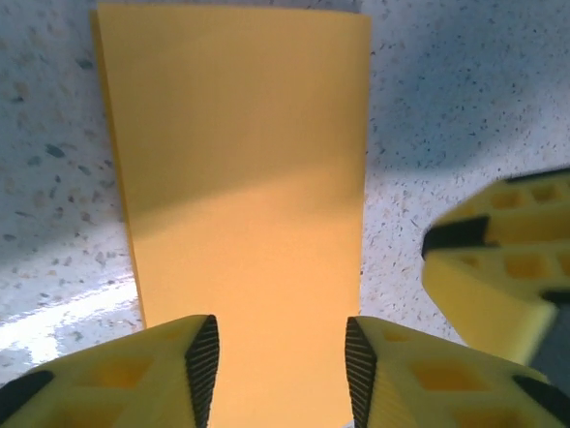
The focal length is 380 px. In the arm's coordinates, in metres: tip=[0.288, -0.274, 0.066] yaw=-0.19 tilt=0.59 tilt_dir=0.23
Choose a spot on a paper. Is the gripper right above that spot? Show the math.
Paper: at (238, 106)
Spot straight below the gripper: (204, 257)
Offset right in the image ≈ 0.015 m
Offset up in the image ≈ 0.055 m
Image right, in the arm's axes = (cos(yaw), sin(yaw)) = (cos(-0.19), sin(-0.19)) = (0.982, -0.189)
Image up, in the arm's axes = (-sin(yaw), cos(yaw)) = (0.189, 0.982)
Move = offset right * image right + offset up * image up = 0.015 * (0.982, -0.189) + 0.055 * (0.189, 0.982) = (0.025, 0.051) m
New position = tip + move = (0.288, -0.274) + (0.025, 0.051) = (0.313, -0.223) m
Length of the move = sqrt(0.025^2 + 0.051^2) = 0.057 m
Lined up (within 0.02 m)? 0.057 >= 0.02, so no
